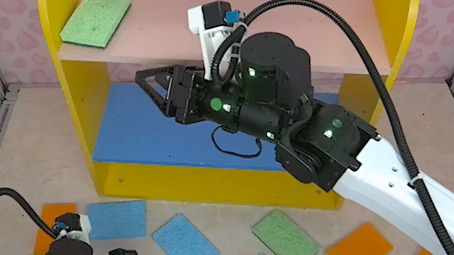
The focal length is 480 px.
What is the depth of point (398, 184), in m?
0.472
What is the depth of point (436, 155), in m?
1.089
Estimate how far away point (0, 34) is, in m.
1.149
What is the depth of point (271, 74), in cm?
47.6
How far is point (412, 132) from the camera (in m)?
1.133
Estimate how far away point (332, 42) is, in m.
0.573
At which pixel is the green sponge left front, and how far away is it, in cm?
(97, 19), 72.7 cm
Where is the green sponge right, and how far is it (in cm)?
(276, 229), 94.8 cm
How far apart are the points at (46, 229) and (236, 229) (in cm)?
41.0
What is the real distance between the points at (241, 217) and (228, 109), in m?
0.485
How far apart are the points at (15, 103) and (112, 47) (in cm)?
59.6
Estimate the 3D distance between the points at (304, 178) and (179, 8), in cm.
25.0
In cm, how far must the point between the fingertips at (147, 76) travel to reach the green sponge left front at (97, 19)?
15.7
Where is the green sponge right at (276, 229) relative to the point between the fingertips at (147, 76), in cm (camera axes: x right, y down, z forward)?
22.0, 27.3, 31.0
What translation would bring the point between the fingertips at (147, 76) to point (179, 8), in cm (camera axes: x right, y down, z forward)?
4.6, -7.6, -6.1
